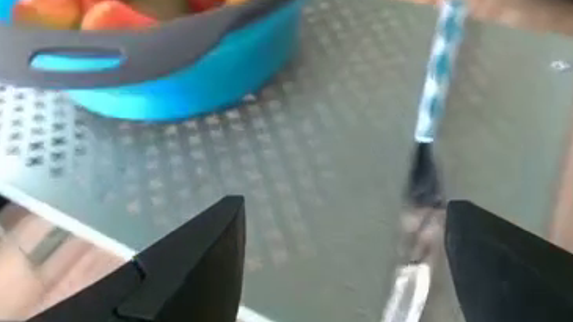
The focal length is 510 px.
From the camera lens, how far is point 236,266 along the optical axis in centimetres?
9.8

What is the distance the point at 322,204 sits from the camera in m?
0.23

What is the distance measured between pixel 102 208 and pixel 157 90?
60mm

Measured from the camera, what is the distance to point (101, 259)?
39.6 cm

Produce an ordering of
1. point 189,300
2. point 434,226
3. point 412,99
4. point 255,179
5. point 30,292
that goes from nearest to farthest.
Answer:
point 189,300
point 434,226
point 255,179
point 412,99
point 30,292

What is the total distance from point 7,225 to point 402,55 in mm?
345

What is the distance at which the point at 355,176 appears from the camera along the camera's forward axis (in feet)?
0.78

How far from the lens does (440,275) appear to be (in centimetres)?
20.0

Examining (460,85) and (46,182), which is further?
(460,85)

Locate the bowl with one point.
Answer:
[154, 11]

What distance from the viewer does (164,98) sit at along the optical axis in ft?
0.78

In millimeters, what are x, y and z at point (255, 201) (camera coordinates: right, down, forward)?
(-14, 18, 232)

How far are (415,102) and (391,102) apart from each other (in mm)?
12

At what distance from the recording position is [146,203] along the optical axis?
0.774ft

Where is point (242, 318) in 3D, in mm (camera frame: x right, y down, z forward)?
(-17, 62, 203)

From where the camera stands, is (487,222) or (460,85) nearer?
(487,222)

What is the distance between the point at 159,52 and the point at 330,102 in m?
0.12

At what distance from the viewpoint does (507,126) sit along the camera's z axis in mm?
249
